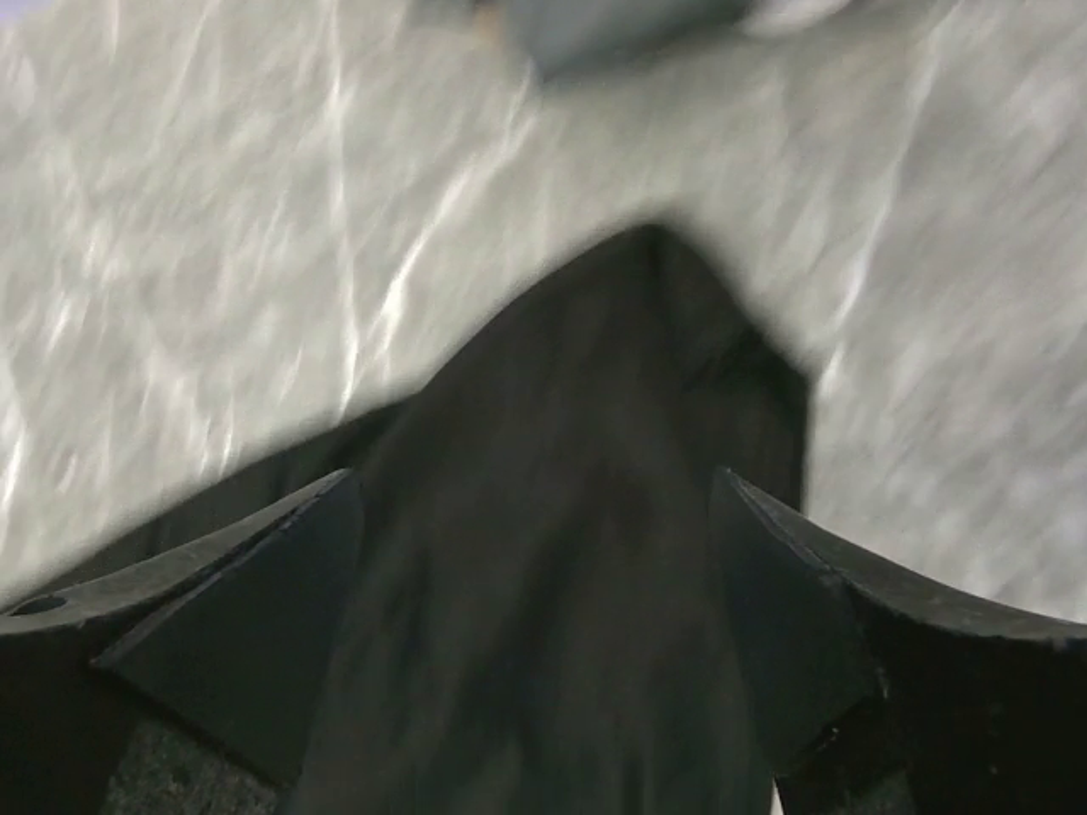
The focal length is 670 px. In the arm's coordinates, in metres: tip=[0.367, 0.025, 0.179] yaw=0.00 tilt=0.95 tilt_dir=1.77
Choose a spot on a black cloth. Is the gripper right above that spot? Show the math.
Black cloth: pixel (534, 661)
Spot straight below the gripper: (646, 461)
Offset right in the picture ~ -0.054 m
Offset up in the picture ~ -0.098 m
Picture right, in the arm's axes = (cos(yaw), sin(yaw)) = (cos(0.00), sin(0.00)) = (1.000, 0.000)
Picture up, in the arm's axes = (-sin(yaw), cos(yaw)) = (0.000, 1.000)
Move = offset right * picture right + offset up * picture up = -0.054 * (1.000, 0.000) + (-0.098) * (0.000, 1.000) = (-0.054, -0.098) m
Target = tip + move = (0.367, 0.025) + (-0.054, -0.098) = (0.313, -0.073) m
Length of the move = sqrt((-0.054)**2 + (-0.098)**2) = 0.112 m
Lined up (within 0.02 m)? 0.112 >= 0.02, so no
